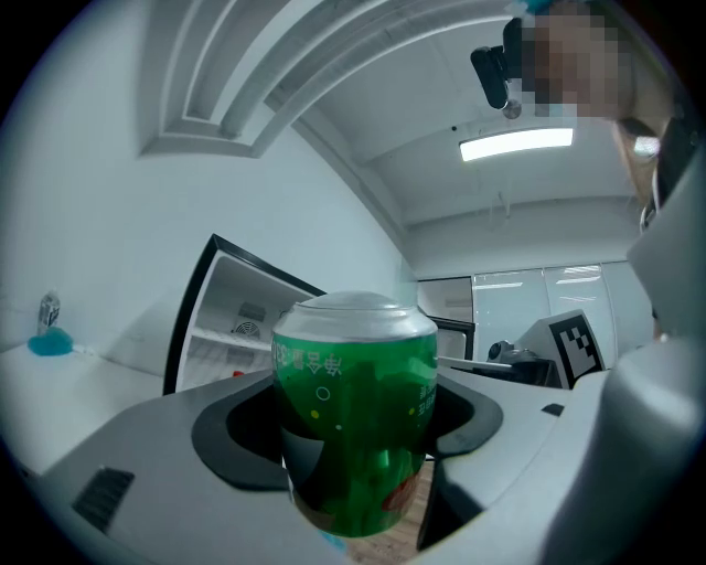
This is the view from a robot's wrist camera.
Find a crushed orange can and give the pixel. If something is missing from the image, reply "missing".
missing
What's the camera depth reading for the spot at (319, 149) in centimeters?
134.8
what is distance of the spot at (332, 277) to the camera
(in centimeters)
122.1
